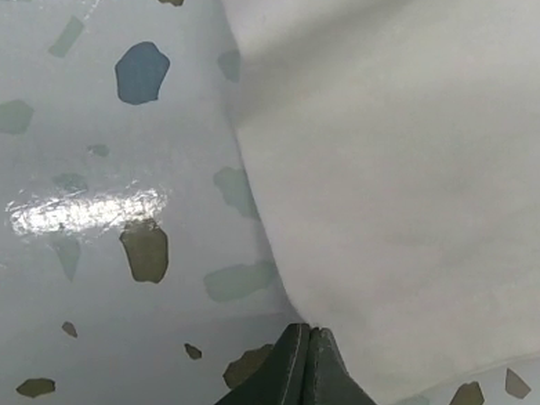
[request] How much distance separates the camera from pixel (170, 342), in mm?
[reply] About 159mm
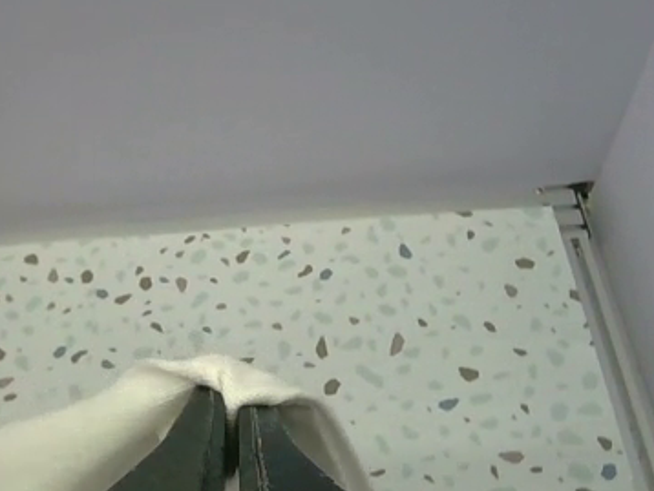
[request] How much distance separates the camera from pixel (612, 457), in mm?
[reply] About 646mm
